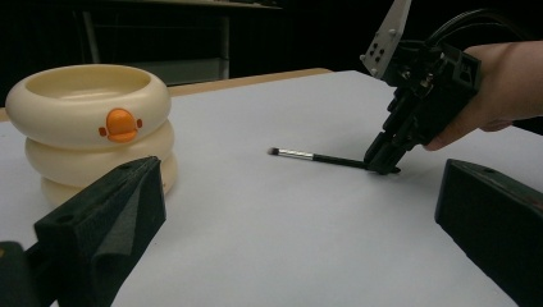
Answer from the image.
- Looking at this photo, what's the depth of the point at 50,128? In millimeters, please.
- 168mm
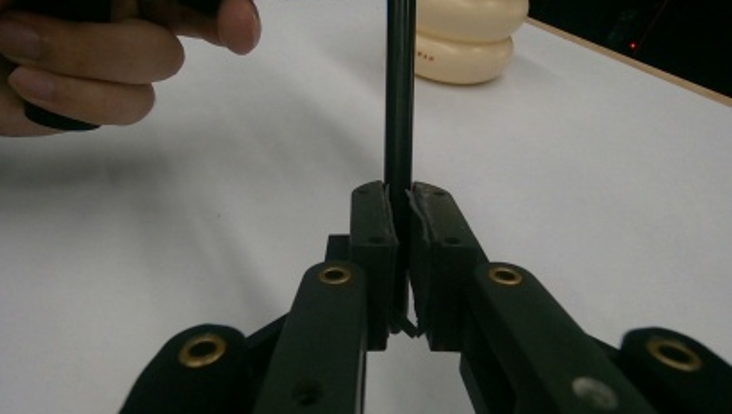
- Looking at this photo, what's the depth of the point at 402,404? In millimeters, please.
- 122mm
